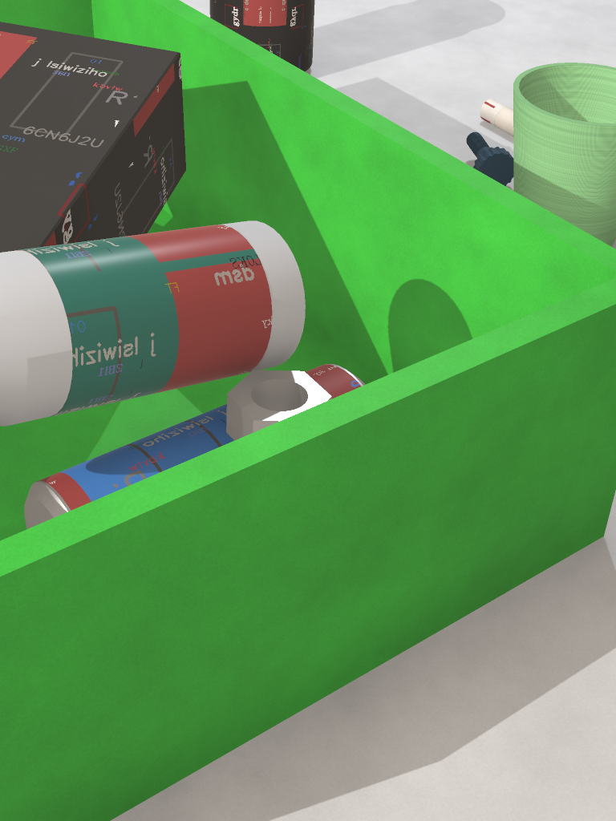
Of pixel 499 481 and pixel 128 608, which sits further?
pixel 499 481

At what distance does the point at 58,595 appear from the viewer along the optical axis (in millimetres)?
304

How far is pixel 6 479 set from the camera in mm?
490

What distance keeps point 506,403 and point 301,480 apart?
0.082m

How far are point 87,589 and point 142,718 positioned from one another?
64 mm

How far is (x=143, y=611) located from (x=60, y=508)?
8.7 cm

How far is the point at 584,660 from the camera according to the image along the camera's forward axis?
0.430 metres

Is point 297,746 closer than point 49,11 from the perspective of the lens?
Yes

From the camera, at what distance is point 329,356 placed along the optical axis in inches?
22.29

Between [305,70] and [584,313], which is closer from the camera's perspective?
[584,313]

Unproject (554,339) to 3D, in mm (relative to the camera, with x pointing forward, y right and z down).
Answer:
(382, 78, -23)

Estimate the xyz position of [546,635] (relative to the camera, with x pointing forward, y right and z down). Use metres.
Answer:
(0.438, 0.087, 0.082)

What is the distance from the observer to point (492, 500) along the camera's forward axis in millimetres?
412

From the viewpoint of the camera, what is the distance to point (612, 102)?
25.78 inches

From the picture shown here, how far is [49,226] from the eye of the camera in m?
0.437

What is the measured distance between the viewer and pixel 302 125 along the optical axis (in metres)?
0.532

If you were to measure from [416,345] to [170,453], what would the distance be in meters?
0.141
